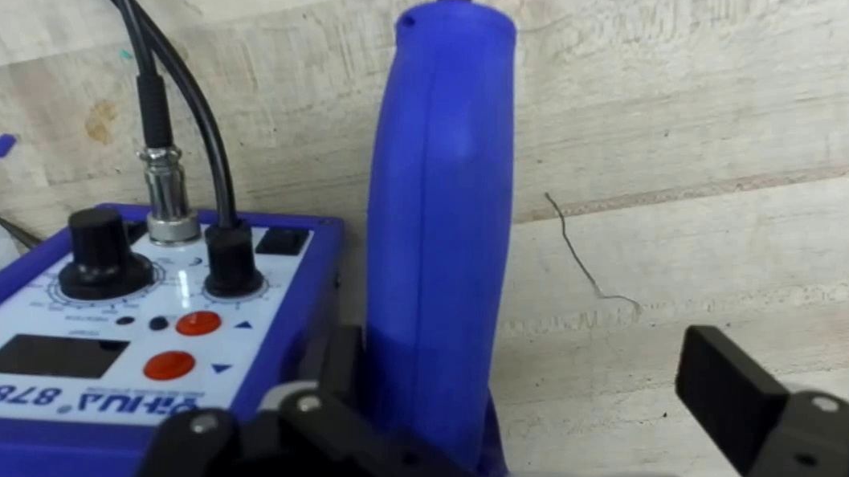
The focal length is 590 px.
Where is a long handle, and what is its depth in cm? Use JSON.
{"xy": [438, 230], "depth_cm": 14.1}
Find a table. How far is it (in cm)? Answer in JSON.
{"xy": [748, 253], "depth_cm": 24.1}
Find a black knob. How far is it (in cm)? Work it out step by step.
Position in the image: (98, 258)
Edges: (106, 208), (106, 298)
Size in pixels = 298 - 208 = 90 px
True size ~ 2.7 cm
Depth = focal length * true size / size in pixels = 590 * 2.7 / 90 = 17.7 cm
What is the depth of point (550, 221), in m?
0.239
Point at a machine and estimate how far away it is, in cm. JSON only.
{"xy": [104, 446], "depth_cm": 12.1}
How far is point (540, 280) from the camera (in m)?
0.251
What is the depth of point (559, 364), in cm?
27.0
